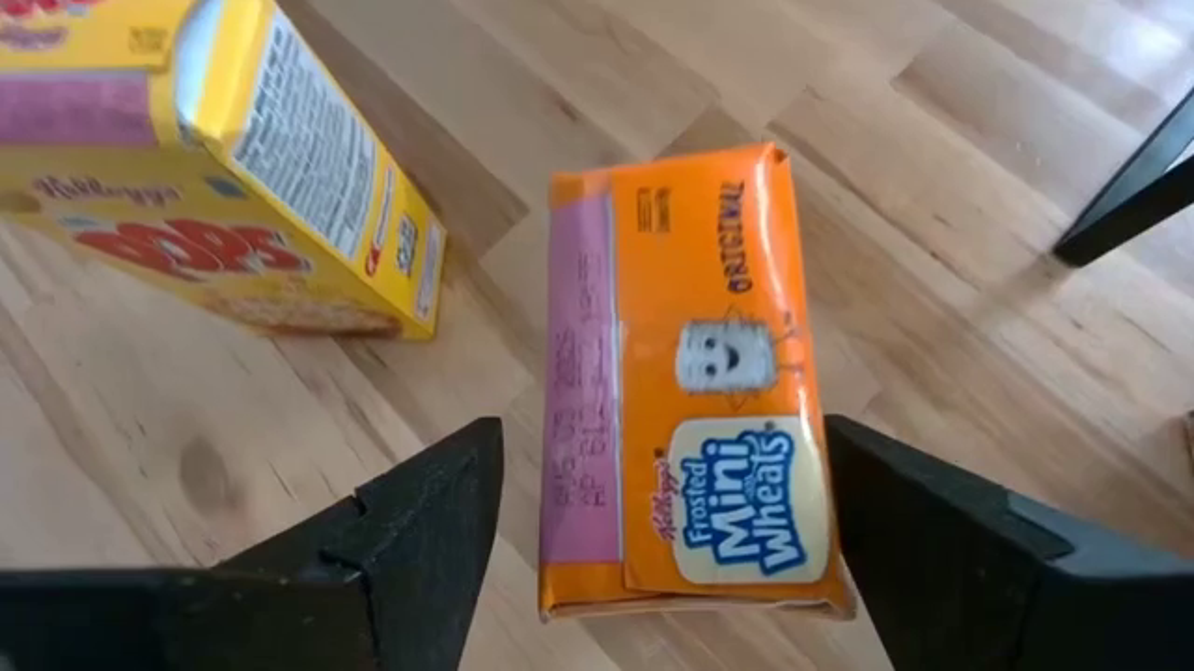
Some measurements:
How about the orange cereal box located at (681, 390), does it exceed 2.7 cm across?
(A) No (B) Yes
B
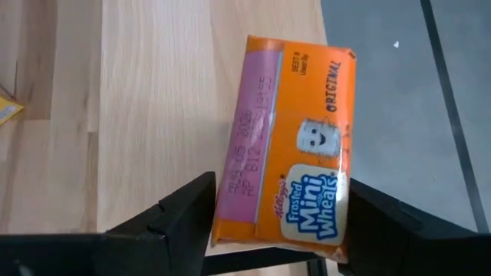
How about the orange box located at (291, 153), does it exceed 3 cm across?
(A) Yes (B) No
A
